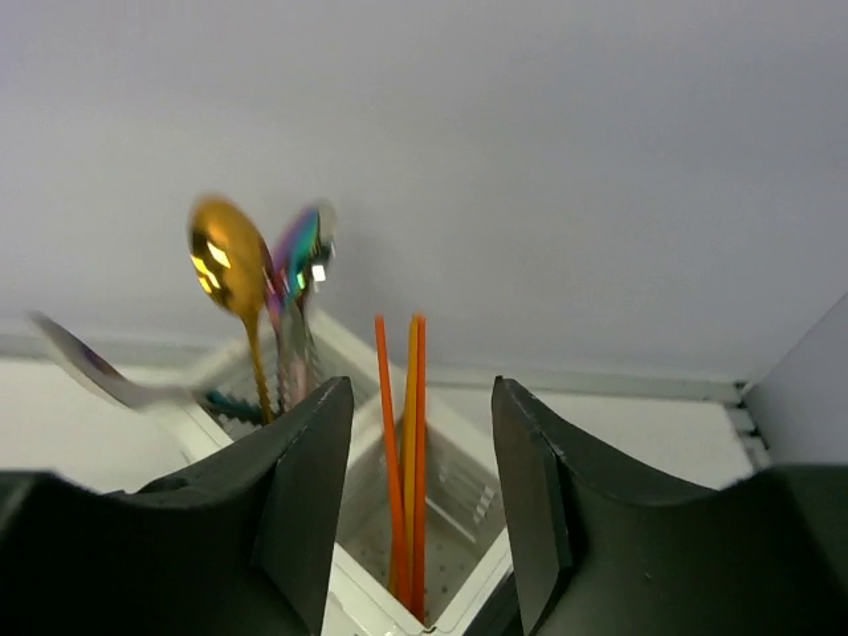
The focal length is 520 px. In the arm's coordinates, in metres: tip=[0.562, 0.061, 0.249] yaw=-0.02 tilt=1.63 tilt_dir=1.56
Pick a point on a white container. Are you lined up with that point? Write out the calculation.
White container: at (464, 530)
Going straight down, the gripper lands at: (384, 589)
Gap right in the picture ≈ 0.046 m
Gap up in the picture ≈ 0.037 m
Picture right, in the arm's axes = (cos(yaw), sin(yaw)) = (cos(-0.02), sin(-0.02)) = (1.000, -0.020)
Picture up, in the arm's axes = (-sin(yaw), cos(yaw)) = (0.020, 1.000)
Move = gap right · picture right + gap up · picture up = 0.046 · (1.000, -0.020) + 0.037 · (0.020, 1.000) = (0.047, 0.036) m
New position = tip + move = (0.562, 0.061) + (0.047, 0.036) = (0.609, 0.097) m
Length of the move = √(0.047² + 0.036²) = 0.059 m
Lined up (within 0.02 m)? 0.059 ≥ 0.02, so no
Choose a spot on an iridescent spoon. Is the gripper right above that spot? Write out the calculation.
Iridescent spoon: at (302, 252)
Going straight down, the gripper lands at: (384, 589)
Gap right in the picture ≈ -0.061 m
Gap up in the picture ≈ 0.142 m
Picture right, in the arm's axes = (cos(yaw), sin(yaw)) = (cos(-0.02), sin(-0.02)) = (1.000, -0.020)
Picture up, in the arm's axes = (-sin(yaw), cos(yaw)) = (0.020, 1.000)
Move = gap right · picture right + gap up · picture up = -0.061 · (1.000, -0.020) + 0.142 · (0.020, 1.000) = (-0.058, 0.143) m
New position = tip + move = (0.562, 0.061) + (-0.058, 0.143) = (0.504, 0.204) m
Length of the move = √((-0.058)² + 0.143²) = 0.154 m
Lined up (within 0.02 m)? 0.154 ≥ 0.02, so no
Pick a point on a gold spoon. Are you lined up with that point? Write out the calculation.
Gold spoon: at (225, 265)
Going straight down, the gripper lands at: (384, 589)
Gap right in the picture ≈ -0.097 m
Gap up in the picture ≈ 0.122 m
Picture right, in the arm's axes = (cos(yaw), sin(yaw)) = (cos(-0.02), sin(-0.02)) = (1.000, -0.020)
Picture up, in the arm's axes = (-sin(yaw), cos(yaw)) = (0.020, 1.000)
Move = gap right · picture right + gap up · picture up = -0.097 · (1.000, -0.020) + 0.122 · (0.020, 1.000) = (-0.095, 0.124) m
New position = tip + move = (0.562, 0.061) + (-0.095, 0.124) = (0.467, 0.185) m
Length of the move = √((-0.095)² + 0.124²) = 0.156 m
Lined up (within 0.02 m)? 0.156 ≥ 0.02, so no
